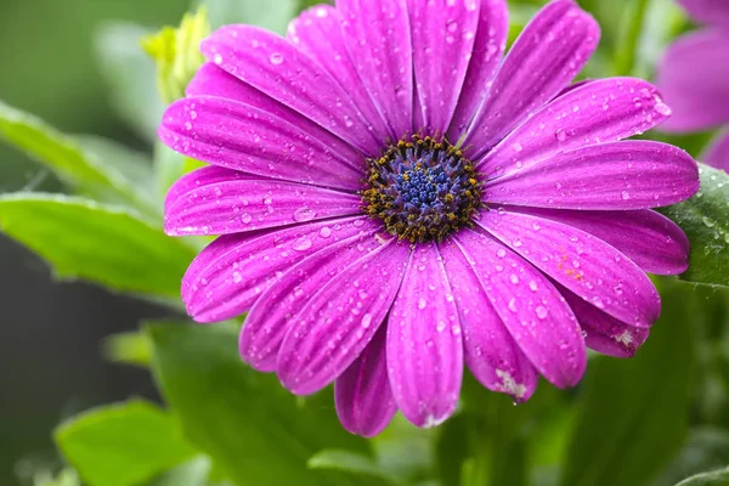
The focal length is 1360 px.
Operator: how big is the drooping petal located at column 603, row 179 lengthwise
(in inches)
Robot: Best guess, 0.9 inches.
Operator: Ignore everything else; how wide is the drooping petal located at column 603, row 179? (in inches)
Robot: Approximately 0.3 inches.
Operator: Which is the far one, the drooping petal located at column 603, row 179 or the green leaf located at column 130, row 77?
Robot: It would be the green leaf.
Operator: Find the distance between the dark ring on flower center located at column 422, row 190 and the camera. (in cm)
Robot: Looks like 17.6 centimeters.
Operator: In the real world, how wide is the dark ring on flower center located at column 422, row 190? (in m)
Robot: Roughly 0.014 meters.
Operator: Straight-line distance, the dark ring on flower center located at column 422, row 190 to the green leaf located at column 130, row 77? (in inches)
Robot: I'd say 3.6 inches.
